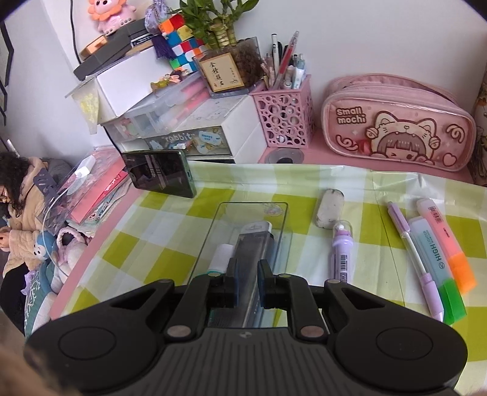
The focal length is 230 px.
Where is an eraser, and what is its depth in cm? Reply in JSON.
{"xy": [330, 207], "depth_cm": 23.3}
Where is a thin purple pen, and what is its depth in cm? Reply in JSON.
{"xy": [415, 259], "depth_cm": 16.3}
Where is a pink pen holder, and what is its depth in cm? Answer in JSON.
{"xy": [284, 115], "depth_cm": 30.7}
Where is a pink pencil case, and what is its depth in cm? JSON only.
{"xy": [395, 128], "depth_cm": 21.4}
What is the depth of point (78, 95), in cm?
23.2
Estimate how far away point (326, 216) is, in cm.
22.7
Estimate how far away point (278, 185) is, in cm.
28.2
